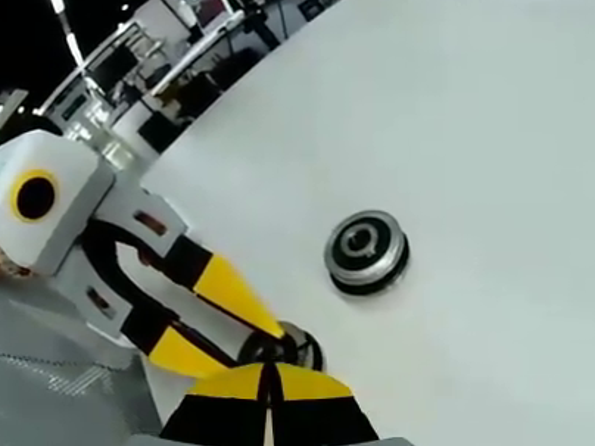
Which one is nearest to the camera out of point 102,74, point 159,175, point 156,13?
point 159,175

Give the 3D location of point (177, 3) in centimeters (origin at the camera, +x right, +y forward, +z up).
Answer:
(-184.6, 379.4, 350.0)

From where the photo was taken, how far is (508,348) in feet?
0.321

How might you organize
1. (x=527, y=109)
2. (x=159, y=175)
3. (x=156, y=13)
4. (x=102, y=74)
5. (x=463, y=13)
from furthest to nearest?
(x=156, y=13) > (x=102, y=74) > (x=159, y=175) > (x=463, y=13) > (x=527, y=109)

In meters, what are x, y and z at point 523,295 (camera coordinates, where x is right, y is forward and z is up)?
(0.098, 0.106, -0.032)

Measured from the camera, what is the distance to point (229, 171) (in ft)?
1.058

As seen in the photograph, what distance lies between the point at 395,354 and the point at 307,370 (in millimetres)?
50

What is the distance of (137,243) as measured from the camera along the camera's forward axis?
154 mm

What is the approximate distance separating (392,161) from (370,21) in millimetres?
344

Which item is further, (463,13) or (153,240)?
(463,13)

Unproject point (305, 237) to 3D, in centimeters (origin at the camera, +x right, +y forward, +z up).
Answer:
(0.5, 20.0, -1.0)

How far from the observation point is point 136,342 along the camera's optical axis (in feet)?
0.429

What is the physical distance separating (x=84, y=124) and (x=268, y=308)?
510.0cm

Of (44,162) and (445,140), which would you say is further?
(445,140)

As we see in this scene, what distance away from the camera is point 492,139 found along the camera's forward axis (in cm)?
16.1

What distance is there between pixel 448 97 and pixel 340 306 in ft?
0.563

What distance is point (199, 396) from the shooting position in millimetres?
74

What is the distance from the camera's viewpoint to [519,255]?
117 mm

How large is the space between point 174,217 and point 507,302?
0.164 meters

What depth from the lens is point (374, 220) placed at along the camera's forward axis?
154 mm

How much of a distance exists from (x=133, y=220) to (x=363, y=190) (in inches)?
5.50

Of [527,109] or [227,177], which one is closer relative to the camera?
[527,109]

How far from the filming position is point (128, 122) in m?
3.196
